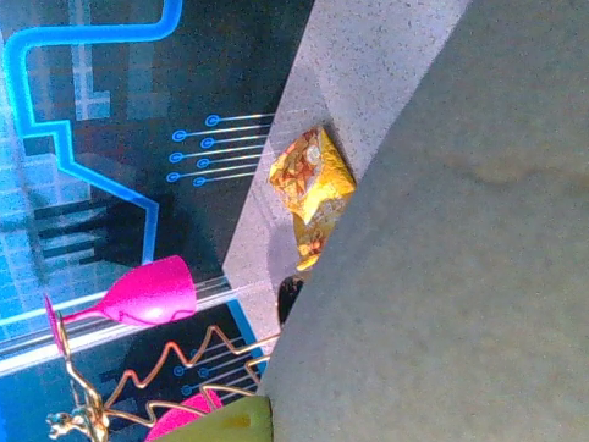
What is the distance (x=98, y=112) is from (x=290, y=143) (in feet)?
0.738

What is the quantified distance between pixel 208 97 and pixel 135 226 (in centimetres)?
23.3

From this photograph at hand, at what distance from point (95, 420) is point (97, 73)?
347 millimetres

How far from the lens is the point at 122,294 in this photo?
56.9 cm

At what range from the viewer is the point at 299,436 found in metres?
0.071

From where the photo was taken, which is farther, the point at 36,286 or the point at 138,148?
the point at 36,286

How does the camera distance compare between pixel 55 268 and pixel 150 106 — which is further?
pixel 55 268

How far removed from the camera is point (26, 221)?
55.4 centimetres

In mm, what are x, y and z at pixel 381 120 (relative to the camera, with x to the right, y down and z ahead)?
(81, -93, 452)

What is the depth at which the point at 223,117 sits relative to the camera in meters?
0.572

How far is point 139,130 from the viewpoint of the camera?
0.526 meters

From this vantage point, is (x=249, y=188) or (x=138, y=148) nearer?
(x=138, y=148)

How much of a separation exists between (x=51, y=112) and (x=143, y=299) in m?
0.238

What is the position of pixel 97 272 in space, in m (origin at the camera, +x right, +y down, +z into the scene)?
(-0.301, 0.079, 0.712)

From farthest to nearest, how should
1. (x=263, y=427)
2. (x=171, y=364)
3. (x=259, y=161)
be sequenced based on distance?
(x=171, y=364)
(x=259, y=161)
(x=263, y=427)

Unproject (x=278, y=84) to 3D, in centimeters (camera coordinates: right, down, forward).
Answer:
(-2.0, -16.0, 57.1)

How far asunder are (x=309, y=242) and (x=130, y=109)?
9.59 inches

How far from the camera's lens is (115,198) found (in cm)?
59.8

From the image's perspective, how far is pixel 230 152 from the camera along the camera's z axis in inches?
24.77

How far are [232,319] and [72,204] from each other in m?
0.434

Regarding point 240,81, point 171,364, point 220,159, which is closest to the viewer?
point 240,81

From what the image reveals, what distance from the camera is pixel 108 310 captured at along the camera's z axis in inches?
22.28

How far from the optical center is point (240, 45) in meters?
0.500
